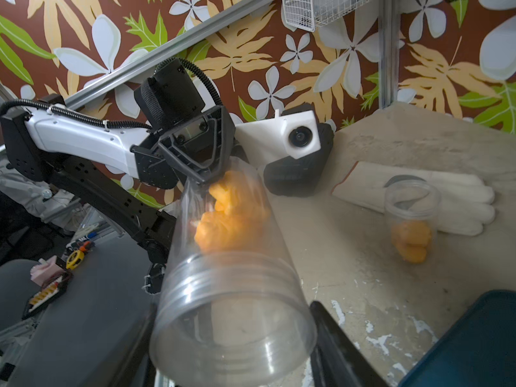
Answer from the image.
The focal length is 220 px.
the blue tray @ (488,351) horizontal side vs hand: right
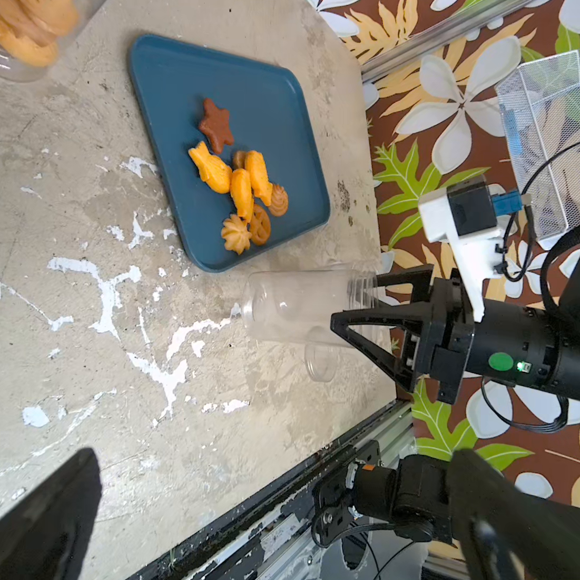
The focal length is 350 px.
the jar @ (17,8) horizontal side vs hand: left
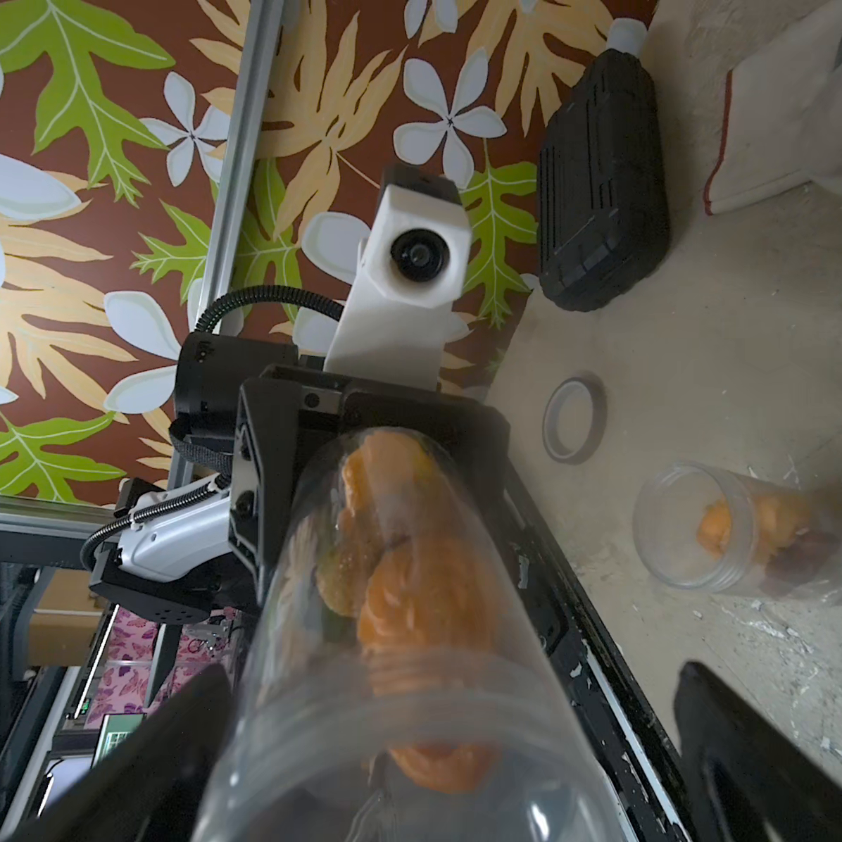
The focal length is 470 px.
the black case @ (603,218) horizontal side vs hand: right
